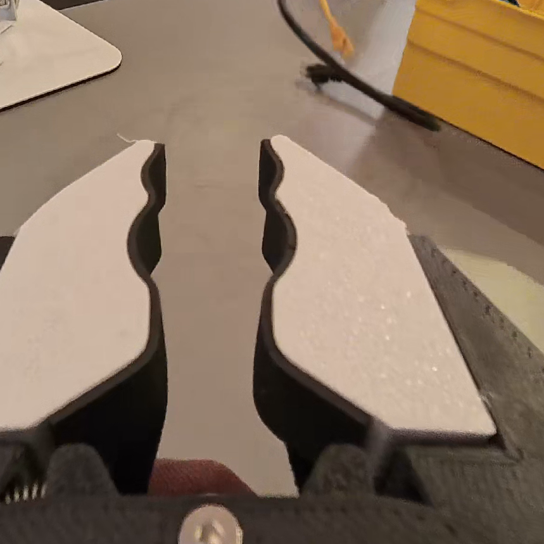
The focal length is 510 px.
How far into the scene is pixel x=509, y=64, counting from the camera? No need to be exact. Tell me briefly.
The estimated depth of pixel x=509, y=64 from the camera is 35cm.
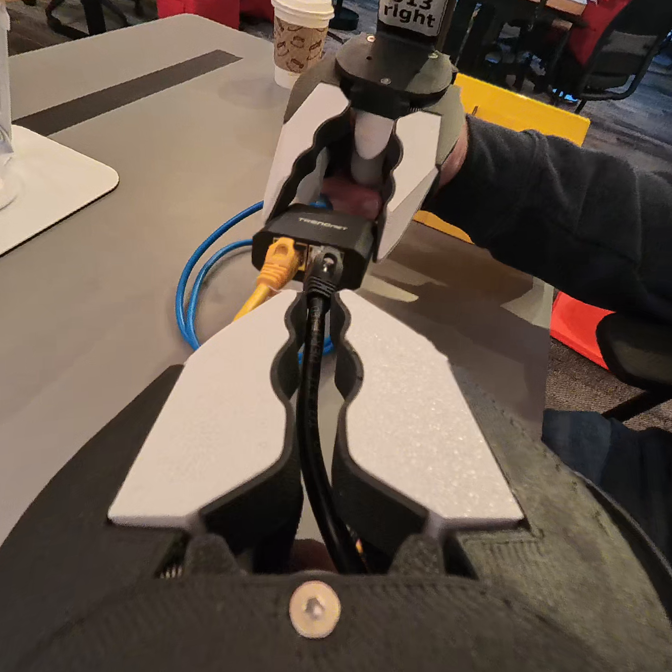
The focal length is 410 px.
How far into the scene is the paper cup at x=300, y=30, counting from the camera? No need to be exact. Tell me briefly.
The estimated depth of the paper cup at x=300, y=30 from the camera is 57cm.
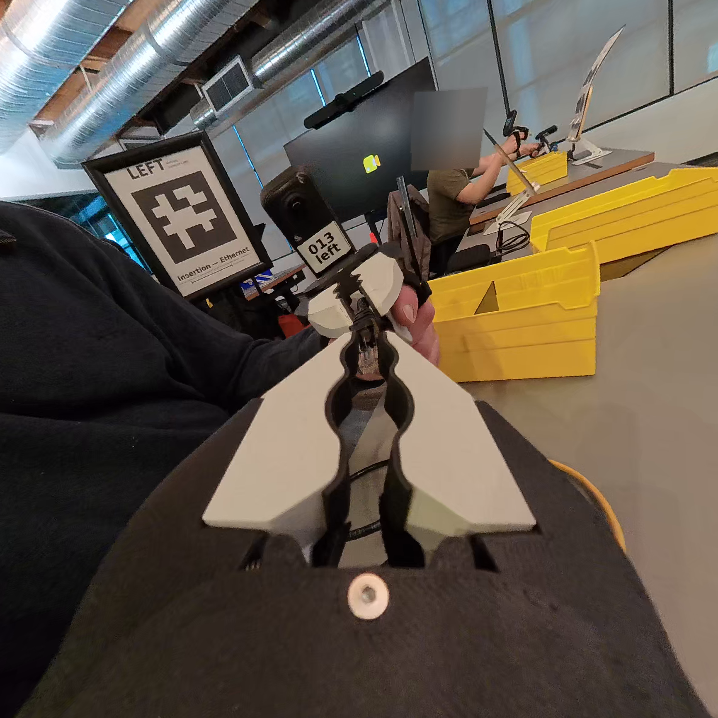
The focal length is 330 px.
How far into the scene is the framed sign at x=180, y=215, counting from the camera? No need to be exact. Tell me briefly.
The estimated depth of the framed sign at x=180, y=215 from the camera is 75cm.
